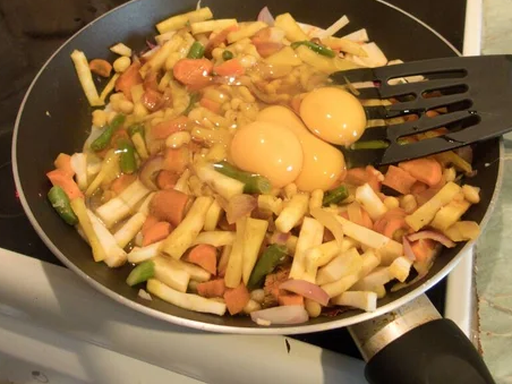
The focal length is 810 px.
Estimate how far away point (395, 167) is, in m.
0.469
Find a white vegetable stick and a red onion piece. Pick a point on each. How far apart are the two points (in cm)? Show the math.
White vegetable stick: pixel (185, 299), depth ~ 41.1 cm
Red onion piece: pixel (281, 315), depth ~ 39.9 cm
Difference across the image ~ 4.9 cm
Depth difference = 41.1 - 39.9 = 1.2 cm
Straight-line distance = sqrt(difference across the image**2 + depth difference**2) = sqrt(4.9**2 + 1.2**2) = 5.0 cm
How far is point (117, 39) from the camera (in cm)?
55.7
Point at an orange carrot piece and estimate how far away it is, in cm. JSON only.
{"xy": [169, 205], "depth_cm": 45.3}
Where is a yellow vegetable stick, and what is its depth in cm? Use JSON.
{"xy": [88, 229], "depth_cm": 44.3}
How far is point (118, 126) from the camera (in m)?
0.510
